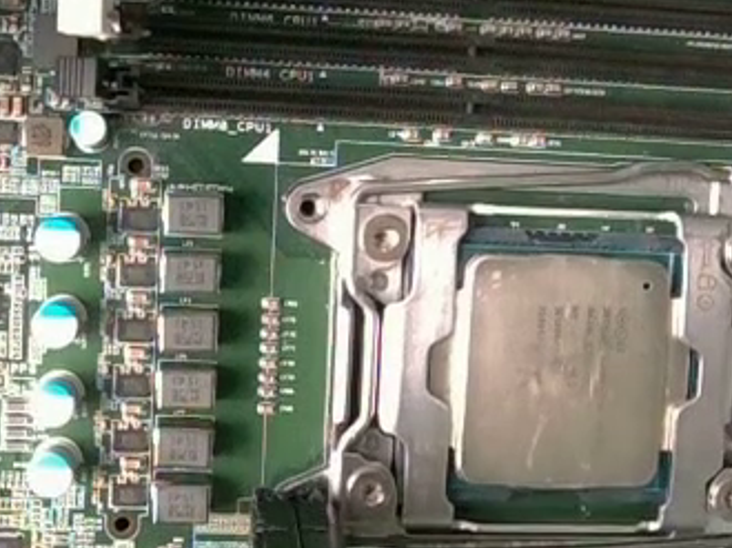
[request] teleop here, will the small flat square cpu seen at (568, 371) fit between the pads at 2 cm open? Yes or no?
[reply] no
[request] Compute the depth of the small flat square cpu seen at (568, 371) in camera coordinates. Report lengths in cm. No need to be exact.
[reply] 16 cm
